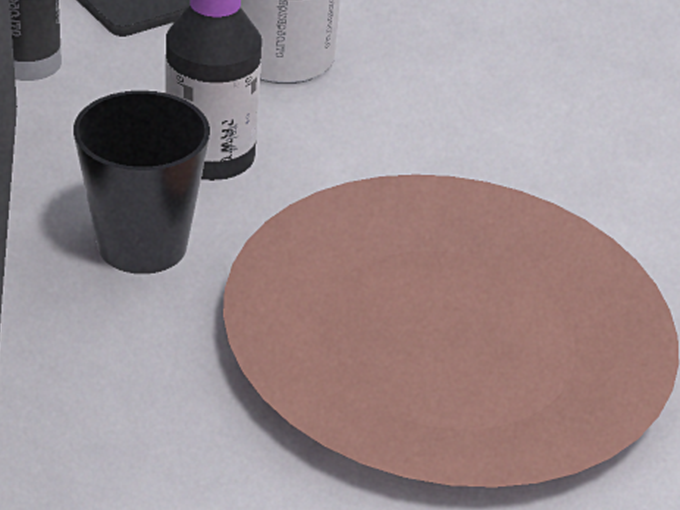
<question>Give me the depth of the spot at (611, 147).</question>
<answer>96.2 cm.</answer>
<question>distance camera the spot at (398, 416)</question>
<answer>75.1 cm.</answer>
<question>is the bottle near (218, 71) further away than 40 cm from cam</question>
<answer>Yes.</answer>
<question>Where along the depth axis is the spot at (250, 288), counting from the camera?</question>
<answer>79.8 cm.</answer>
